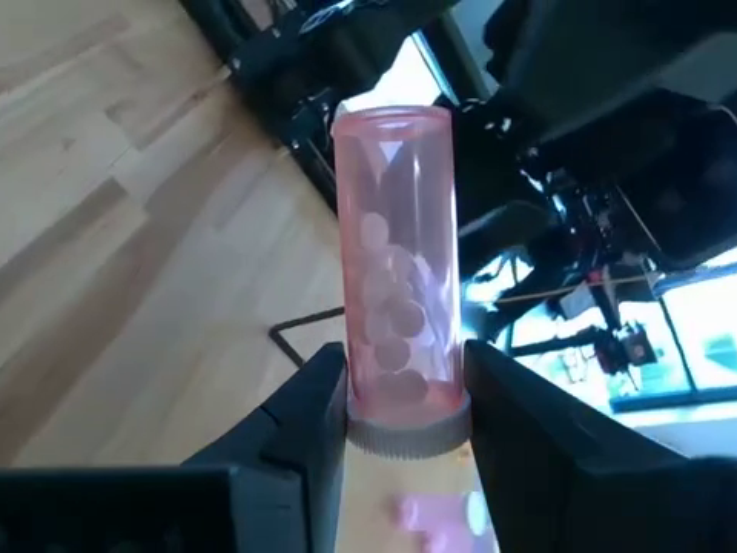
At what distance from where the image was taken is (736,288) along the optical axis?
3864mm

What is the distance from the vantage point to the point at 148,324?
395 millimetres

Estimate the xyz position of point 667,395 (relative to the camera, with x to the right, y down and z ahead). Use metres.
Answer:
(2.719, 1.084, 4.543)

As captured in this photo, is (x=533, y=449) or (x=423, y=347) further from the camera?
(x=423, y=347)

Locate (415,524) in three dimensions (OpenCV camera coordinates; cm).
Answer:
(3.2, 17.2, 34.5)

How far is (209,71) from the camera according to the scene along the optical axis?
0.527 metres

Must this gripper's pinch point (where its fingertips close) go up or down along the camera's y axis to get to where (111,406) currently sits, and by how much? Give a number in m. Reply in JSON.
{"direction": "down", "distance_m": 0.075}

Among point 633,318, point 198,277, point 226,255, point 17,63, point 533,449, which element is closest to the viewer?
point 533,449

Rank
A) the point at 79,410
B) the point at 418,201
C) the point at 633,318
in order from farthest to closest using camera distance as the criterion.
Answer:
the point at 633,318 → the point at 79,410 → the point at 418,201

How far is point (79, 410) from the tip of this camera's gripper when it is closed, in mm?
317

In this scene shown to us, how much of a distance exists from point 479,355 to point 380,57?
0.498 metres

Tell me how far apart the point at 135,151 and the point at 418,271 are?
16.16 inches

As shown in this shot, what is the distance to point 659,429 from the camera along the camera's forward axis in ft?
14.706

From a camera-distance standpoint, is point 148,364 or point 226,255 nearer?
point 148,364

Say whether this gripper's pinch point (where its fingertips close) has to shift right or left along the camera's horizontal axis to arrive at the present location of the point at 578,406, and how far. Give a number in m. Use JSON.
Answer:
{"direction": "right", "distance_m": 0.023}

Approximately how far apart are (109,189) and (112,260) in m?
0.060

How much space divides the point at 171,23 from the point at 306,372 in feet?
1.734

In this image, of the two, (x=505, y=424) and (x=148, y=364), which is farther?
(x=148, y=364)

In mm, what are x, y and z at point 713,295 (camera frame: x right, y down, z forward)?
(2742, 153, 3969)

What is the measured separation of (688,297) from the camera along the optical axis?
4045 millimetres

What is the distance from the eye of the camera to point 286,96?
563 millimetres

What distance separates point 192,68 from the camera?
507 millimetres

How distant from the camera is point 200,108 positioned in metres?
0.503

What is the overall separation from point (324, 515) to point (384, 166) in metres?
0.058

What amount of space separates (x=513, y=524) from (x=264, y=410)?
1.69 inches

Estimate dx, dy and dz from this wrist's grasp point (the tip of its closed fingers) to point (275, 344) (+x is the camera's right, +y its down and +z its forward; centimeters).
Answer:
(-10.4, 5.1, 39.7)

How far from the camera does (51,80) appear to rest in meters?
0.380
